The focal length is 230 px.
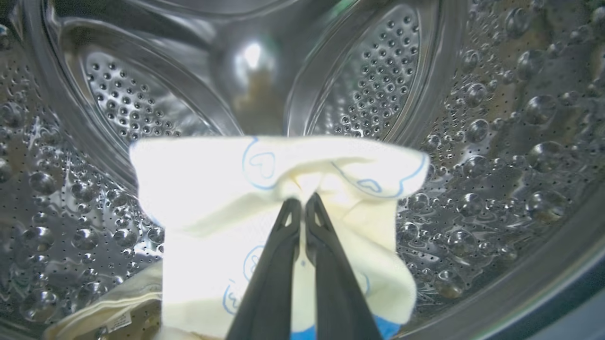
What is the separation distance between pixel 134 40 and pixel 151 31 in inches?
0.98

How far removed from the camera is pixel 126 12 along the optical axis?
0.254 metres

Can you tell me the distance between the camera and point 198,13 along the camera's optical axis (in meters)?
0.263

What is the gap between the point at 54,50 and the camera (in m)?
0.262

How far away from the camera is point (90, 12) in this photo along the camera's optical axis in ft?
0.816

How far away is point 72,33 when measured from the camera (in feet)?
0.843

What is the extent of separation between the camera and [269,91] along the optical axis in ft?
1.049

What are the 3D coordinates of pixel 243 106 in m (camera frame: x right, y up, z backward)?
(-0.084, 0.105, -0.328)

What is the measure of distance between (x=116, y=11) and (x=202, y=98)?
0.129 m

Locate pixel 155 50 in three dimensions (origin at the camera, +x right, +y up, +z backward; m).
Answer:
(-0.184, 0.162, -0.280)

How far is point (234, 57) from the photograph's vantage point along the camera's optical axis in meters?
0.299

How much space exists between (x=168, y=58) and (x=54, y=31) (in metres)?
0.134

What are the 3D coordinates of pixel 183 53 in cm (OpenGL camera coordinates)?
(-15.1, 16.1, -28.6)

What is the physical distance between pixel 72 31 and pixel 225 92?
189mm

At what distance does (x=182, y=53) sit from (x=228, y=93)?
0.233 ft

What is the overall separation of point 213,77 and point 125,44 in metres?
0.109

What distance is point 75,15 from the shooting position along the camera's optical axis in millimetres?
248

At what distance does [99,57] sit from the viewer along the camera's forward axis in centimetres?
27.4
